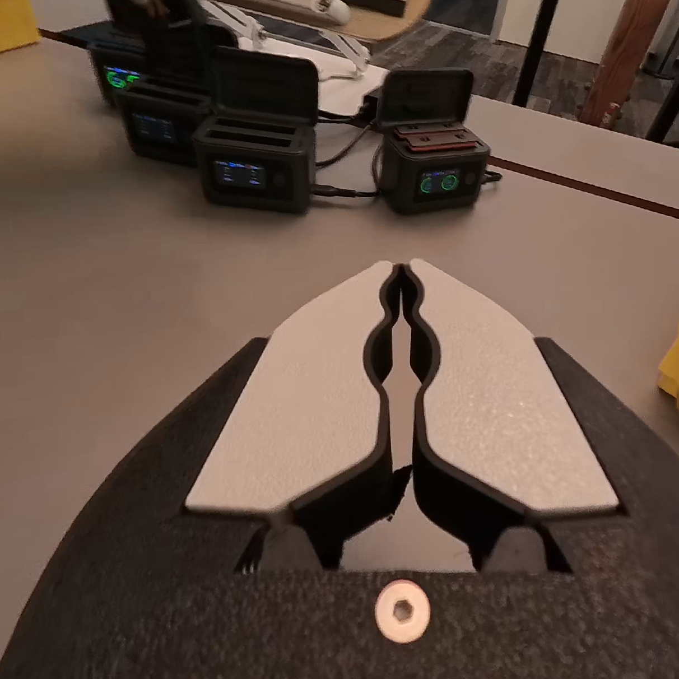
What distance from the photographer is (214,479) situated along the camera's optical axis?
74mm

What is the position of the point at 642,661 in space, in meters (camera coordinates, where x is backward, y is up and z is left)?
(-0.045, -0.032, -0.031)

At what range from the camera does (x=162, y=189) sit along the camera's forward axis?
1.124 feet

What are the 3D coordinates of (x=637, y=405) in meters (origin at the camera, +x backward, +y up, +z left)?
(-0.228, -0.036, -0.164)

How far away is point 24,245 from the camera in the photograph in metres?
0.296

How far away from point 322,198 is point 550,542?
0.320 metres

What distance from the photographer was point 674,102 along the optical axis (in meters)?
1.420

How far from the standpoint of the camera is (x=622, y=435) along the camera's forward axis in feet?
0.230

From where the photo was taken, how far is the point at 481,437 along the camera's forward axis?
0.073m

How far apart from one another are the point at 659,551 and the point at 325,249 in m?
0.271

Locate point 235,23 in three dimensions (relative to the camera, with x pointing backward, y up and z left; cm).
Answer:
(-49.7, 35.8, 11.2)

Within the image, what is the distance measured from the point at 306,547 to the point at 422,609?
0.055 feet

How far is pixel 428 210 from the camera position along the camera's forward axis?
1.119 feet

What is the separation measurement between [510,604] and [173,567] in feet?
0.136

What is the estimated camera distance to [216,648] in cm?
5.3

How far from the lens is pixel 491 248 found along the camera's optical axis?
314mm

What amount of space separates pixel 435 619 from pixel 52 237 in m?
0.325
